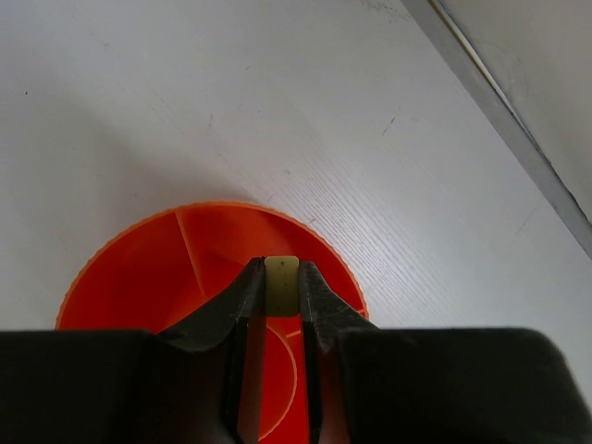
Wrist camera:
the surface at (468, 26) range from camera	279 mm
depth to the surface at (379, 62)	265 mm
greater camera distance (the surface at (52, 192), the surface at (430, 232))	the surface at (430, 232)
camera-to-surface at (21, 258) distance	234 mm
